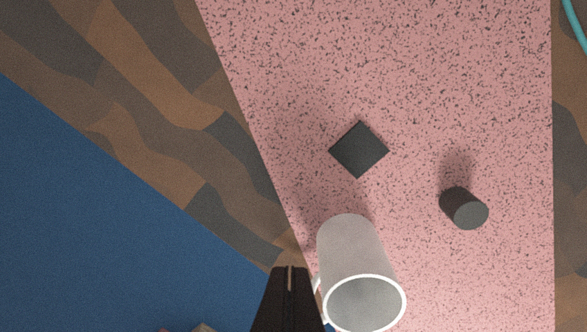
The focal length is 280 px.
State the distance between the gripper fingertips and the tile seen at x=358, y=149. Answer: Roughly 21.1 centimeters.
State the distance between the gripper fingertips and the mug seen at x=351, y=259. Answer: Roughly 17.1 centimeters.
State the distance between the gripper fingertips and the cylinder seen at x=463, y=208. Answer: Roughly 25.3 centimeters.
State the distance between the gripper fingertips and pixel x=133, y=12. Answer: Roughly 27.5 centimeters.
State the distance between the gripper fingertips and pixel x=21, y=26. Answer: Roughly 34.1 centimeters.
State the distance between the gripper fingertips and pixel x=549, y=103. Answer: Roughly 32.7 centimeters.
